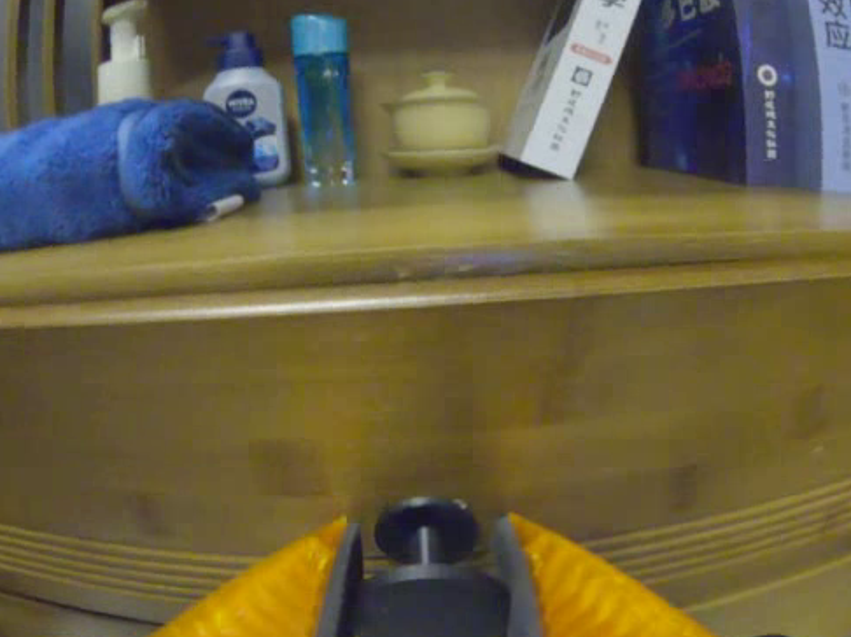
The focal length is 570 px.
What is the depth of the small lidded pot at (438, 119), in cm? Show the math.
Actual size: about 6.6 cm
Opposite edges: (390, 126), (490, 119)
Size in the image = sqrt((490 - 390)^2 + (126 - 119)^2) = 100 px
Distance from the camera = focal length * actual size / size in the image = 570 * 6.6 / 100 = 37.6 cm
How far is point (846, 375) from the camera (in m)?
0.15
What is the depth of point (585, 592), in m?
0.11
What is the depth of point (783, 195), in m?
0.24
